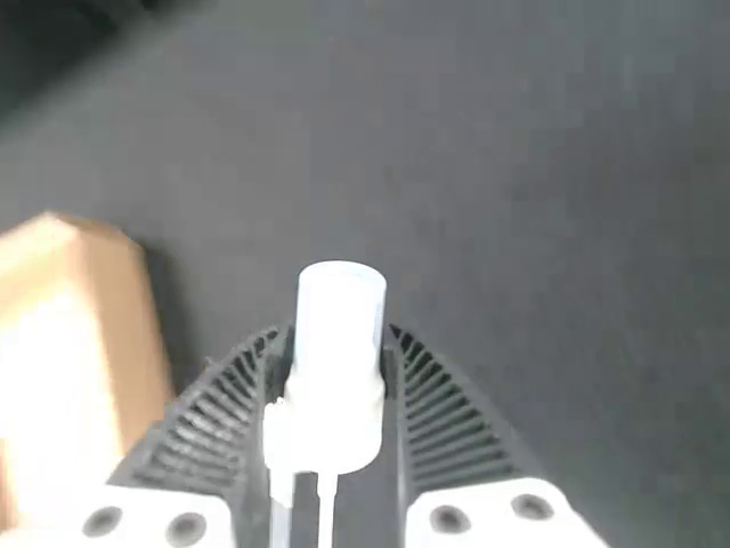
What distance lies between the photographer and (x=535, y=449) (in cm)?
22.6

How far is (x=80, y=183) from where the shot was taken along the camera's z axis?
0.34 m

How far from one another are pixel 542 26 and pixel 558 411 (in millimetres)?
179

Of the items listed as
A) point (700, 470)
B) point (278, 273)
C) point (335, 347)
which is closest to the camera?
point (335, 347)

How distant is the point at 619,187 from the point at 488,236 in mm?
59

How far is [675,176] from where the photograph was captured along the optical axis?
221 mm

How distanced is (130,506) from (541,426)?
0.19 m

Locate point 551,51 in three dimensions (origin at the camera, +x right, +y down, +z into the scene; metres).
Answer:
(0.091, -0.103, 0.246)

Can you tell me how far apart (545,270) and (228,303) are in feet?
0.55

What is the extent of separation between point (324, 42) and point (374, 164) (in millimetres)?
78

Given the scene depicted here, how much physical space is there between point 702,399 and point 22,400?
1.233 ft

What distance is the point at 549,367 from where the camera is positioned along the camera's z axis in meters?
0.23

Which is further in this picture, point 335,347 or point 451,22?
point 451,22

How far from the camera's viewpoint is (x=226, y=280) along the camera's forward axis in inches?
11.45

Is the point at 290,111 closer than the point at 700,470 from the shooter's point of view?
No

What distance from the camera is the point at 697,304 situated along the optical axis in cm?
21.3

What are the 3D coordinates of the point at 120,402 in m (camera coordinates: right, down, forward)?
(-0.120, 0.067, 0.264)

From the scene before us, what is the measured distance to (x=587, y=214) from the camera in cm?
23.1

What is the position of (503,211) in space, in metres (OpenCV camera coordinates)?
(0.069, -0.027, 0.244)

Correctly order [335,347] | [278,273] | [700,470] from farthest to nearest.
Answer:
[278,273] > [700,470] > [335,347]

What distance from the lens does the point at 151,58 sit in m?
0.33

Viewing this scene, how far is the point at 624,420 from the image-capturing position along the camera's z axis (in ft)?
0.71
